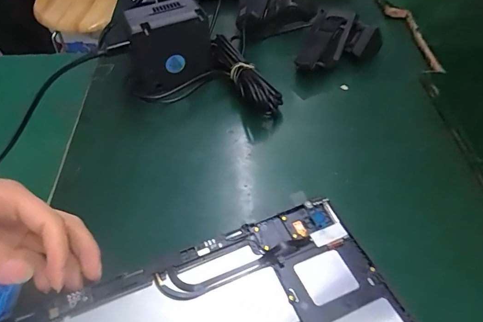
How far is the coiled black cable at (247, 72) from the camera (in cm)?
36.3
